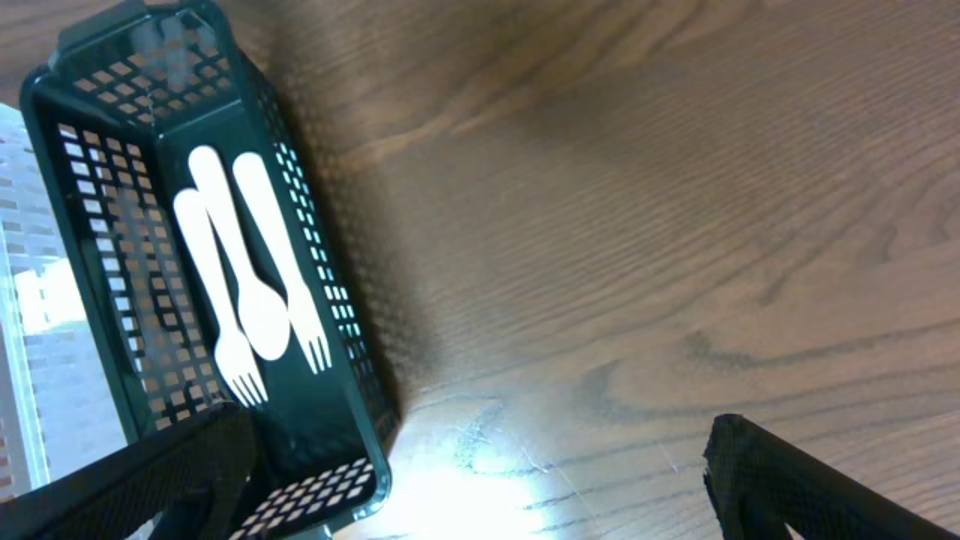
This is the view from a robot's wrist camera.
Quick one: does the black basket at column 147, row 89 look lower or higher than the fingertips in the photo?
higher
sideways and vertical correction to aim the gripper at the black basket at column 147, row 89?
left: 21.1 cm, then up: 4.7 cm
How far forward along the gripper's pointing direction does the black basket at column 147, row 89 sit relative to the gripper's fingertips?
about 25.4 cm
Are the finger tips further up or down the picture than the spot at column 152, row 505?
up
